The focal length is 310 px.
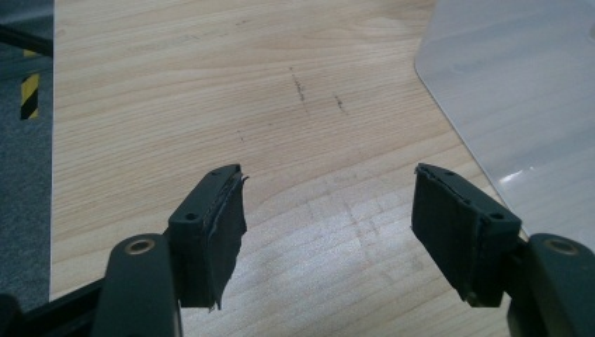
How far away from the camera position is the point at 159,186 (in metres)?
0.167

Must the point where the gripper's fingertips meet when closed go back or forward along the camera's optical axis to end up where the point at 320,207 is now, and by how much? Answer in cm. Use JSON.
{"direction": "forward", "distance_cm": 4.7}

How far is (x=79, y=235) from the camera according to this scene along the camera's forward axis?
0.506ft

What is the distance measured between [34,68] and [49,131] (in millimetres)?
287

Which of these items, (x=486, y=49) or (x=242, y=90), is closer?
(x=486, y=49)

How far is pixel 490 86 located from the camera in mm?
148

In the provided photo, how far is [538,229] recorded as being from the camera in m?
0.152

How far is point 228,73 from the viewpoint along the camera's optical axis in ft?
0.665

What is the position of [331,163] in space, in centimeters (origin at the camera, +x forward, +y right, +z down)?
(17.2, 1.9, -0.2)

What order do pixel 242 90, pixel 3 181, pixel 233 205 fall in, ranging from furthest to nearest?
pixel 3 181 → pixel 242 90 → pixel 233 205

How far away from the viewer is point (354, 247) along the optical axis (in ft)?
0.494

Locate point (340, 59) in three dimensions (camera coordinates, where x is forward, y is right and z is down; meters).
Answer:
(0.207, 0.029, -0.074)

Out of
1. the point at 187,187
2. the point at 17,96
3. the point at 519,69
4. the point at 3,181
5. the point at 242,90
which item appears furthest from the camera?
the point at 17,96

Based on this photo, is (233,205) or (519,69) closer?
(233,205)

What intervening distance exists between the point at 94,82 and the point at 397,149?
19.9 cm

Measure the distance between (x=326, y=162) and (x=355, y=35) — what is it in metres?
0.105

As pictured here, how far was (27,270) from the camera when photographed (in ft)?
2.372

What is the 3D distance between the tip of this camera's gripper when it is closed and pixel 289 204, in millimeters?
51

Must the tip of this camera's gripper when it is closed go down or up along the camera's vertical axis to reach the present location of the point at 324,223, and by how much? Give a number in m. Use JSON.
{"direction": "down", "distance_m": 0.021}

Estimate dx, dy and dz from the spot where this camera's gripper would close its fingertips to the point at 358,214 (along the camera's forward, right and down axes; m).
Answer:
(0.045, 0.022, 0.016)

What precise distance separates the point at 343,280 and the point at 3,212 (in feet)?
3.326

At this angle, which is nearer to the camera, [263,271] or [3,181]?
[263,271]

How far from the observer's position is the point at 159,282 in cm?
5.5

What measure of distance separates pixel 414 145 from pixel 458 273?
0.356 ft

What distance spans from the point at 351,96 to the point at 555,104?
101 millimetres

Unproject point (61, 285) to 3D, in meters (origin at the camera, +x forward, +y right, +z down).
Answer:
(0.143, -0.112, 0.056)

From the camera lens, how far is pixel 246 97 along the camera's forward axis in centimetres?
19.3
